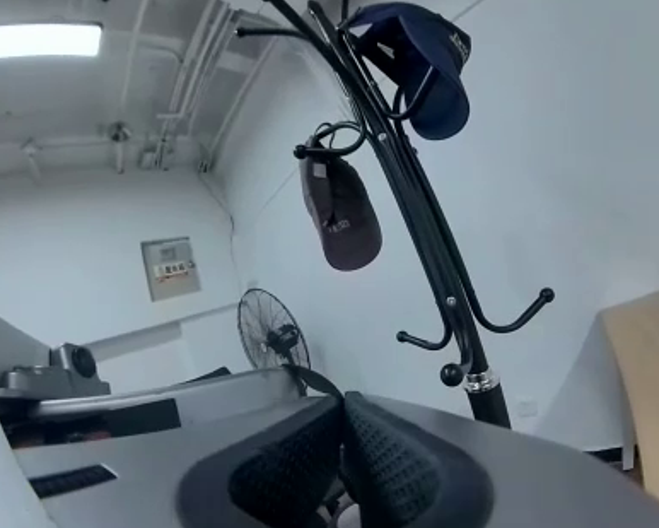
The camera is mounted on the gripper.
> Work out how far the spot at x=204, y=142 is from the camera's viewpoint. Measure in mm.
It's roughly 2492 millimetres from the lens.
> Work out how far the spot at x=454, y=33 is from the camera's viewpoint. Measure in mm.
It's roughly 249 millimetres from the lens.
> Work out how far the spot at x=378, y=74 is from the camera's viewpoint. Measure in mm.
It's roughly 1253 millimetres from the lens.
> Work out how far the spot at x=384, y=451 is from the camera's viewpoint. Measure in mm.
It's roughly 76 millimetres from the lens.
